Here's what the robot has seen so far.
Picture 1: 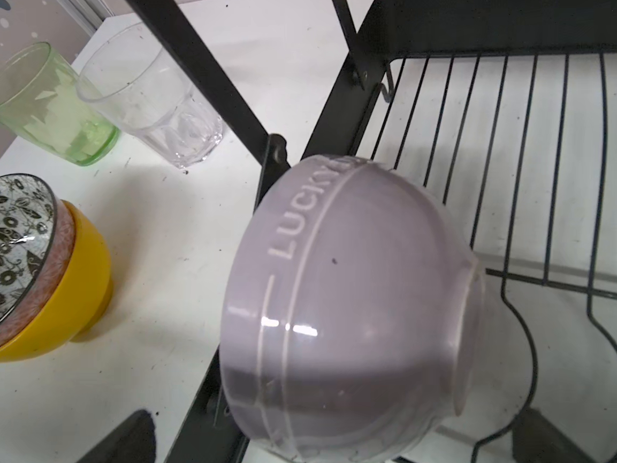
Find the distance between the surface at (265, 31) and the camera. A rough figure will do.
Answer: 40 cm
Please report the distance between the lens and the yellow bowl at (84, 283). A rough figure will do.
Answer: 26 cm
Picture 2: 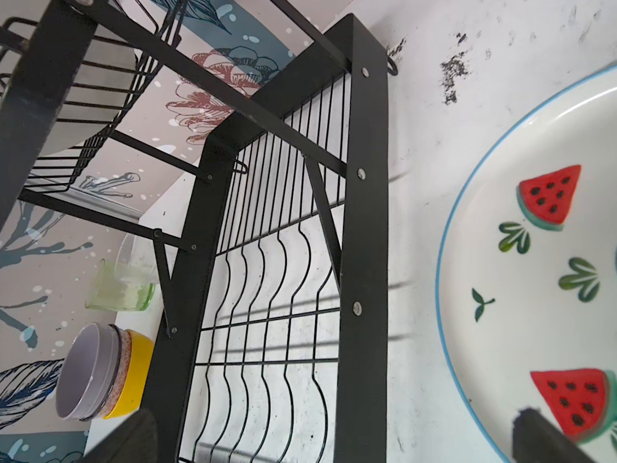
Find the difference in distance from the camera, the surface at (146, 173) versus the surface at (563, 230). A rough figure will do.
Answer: 66 cm
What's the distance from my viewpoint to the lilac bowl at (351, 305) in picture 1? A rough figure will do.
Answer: 10 cm
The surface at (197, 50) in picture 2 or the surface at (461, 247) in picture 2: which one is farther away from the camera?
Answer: The surface at (197, 50) in picture 2
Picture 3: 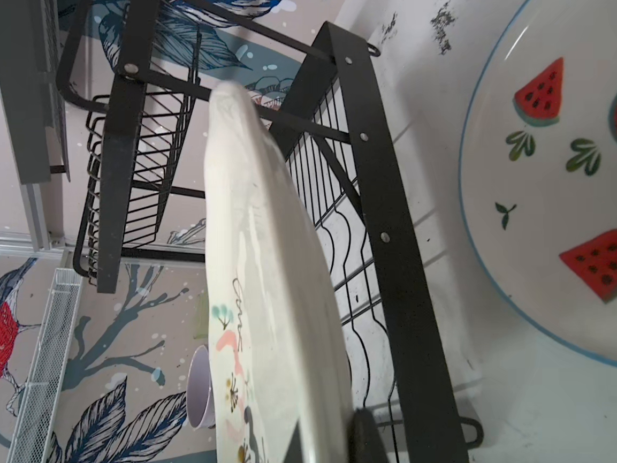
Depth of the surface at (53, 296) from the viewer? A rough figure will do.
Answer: 82 cm
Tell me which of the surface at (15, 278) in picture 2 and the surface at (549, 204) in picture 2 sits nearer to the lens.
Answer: The surface at (549, 204) in picture 2
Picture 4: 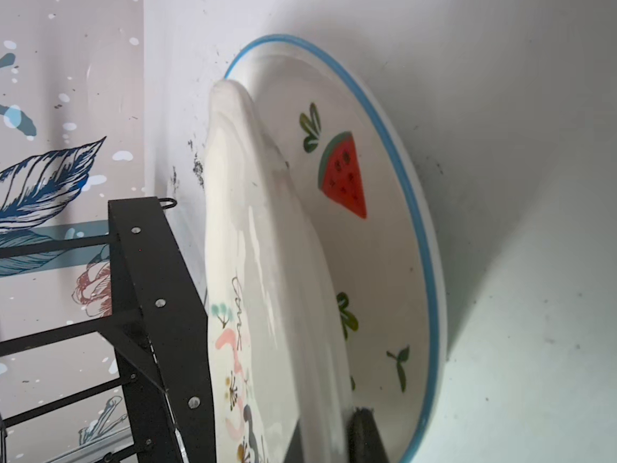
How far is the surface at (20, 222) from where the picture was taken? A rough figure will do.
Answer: 58 cm
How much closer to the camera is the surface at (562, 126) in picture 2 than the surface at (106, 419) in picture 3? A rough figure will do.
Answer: 62 cm
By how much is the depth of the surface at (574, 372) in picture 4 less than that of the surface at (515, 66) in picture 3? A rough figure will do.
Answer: 11 cm
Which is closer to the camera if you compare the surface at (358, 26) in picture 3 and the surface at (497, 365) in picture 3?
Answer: The surface at (497, 365) in picture 3
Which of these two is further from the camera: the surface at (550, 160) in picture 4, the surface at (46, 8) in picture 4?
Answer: The surface at (46, 8) in picture 4
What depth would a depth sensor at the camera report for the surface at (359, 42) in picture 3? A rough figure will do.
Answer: 39 cm
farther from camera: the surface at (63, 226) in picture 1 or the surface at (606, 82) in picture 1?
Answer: The surface at (63, 226) in picture 1
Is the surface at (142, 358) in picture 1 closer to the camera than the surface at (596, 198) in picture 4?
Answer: No
